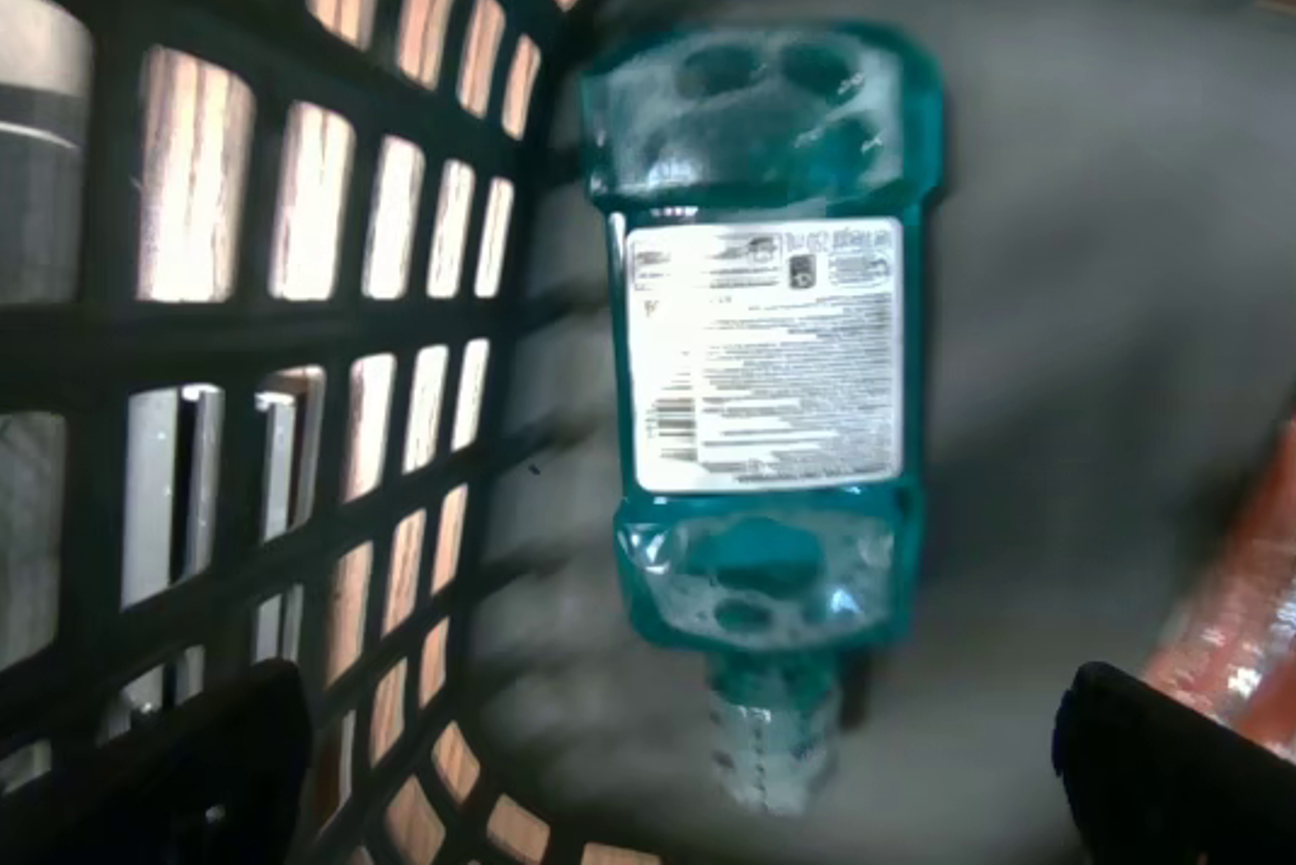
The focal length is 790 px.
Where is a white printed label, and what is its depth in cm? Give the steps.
Position in the image: (764, 299)
Edges: (631, 361), (902, 351)
Size in pixels = √((902 - 631)² + (361 - 351)²) = 271 px
True size ≈ 6.5 cm
Depth = focal length × true size / size in pixels = 790 × 6.5 / 271 = 18.9 cm
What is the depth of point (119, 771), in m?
0.07
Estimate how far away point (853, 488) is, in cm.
19.3
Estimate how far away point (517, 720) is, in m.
0.22
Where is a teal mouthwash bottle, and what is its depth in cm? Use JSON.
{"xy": [759, 127], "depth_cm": 17.8}
